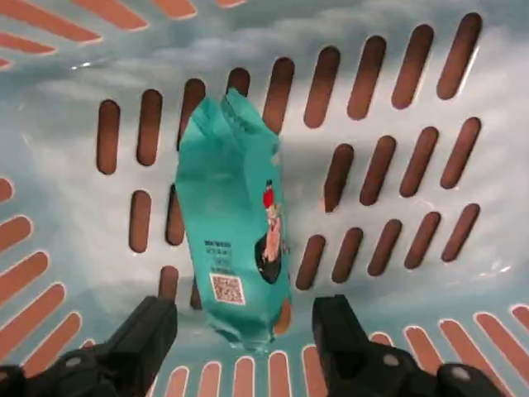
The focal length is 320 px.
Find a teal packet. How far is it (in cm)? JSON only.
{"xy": [228, 173], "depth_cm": 12.4}
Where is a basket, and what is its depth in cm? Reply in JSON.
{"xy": [393, 99], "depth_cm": 15.3}
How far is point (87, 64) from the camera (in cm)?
14.5
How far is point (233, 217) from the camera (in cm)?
12.8
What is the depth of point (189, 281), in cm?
18.7
